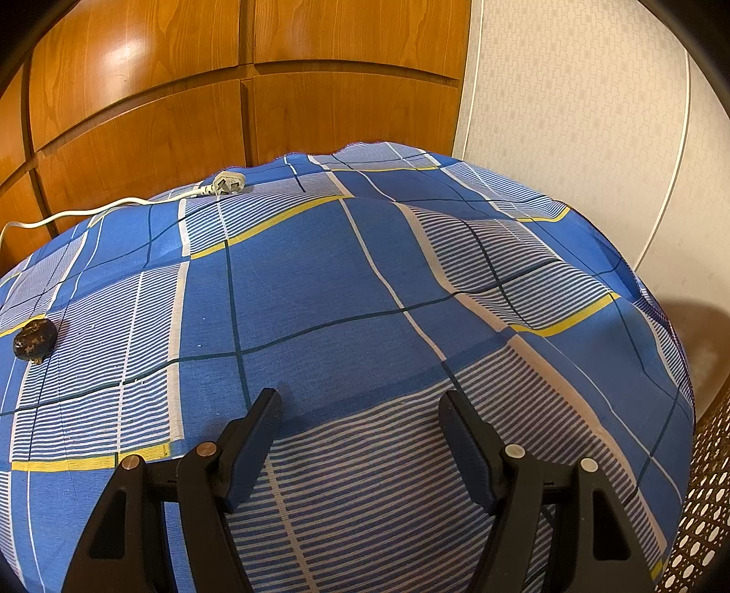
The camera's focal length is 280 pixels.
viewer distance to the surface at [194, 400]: 4.4 inches
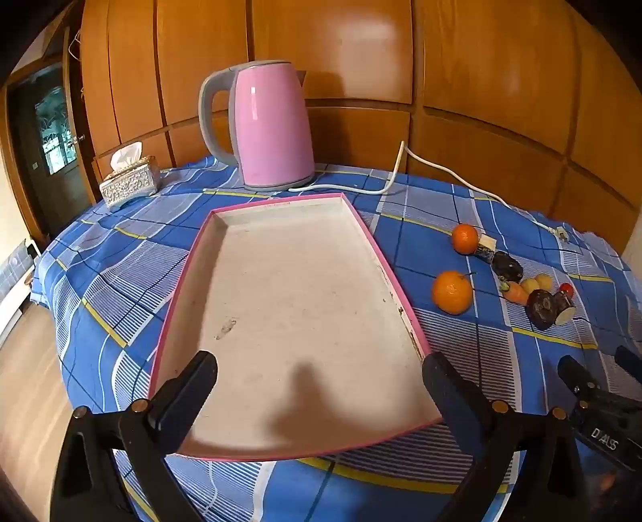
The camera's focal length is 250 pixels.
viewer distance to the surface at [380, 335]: 7.4 inches
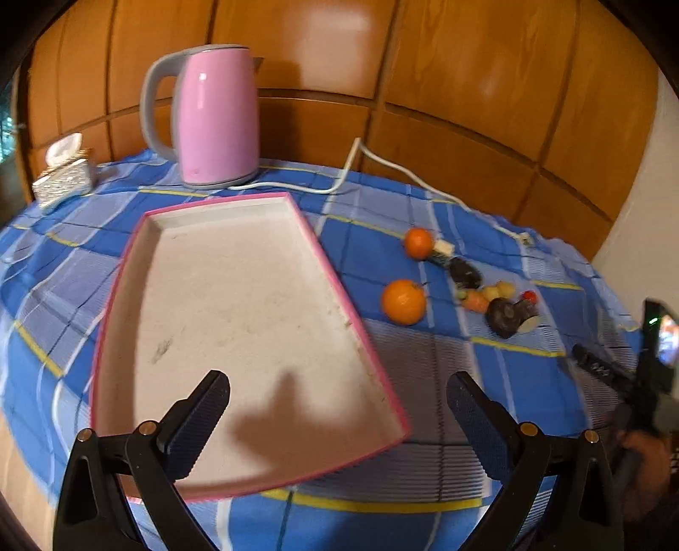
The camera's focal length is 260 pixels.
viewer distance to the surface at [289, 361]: 7.0 inches
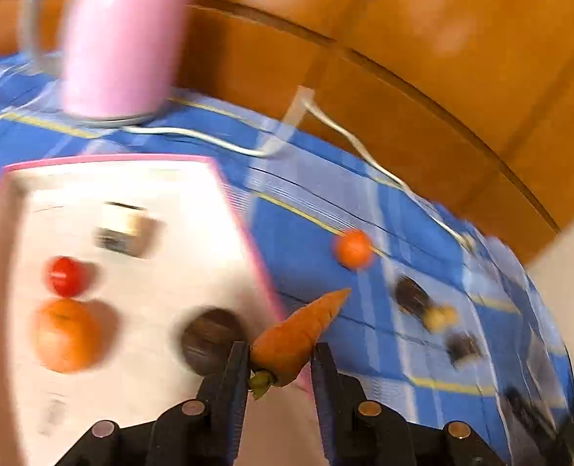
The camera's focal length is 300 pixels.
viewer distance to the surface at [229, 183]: 11.6 inches
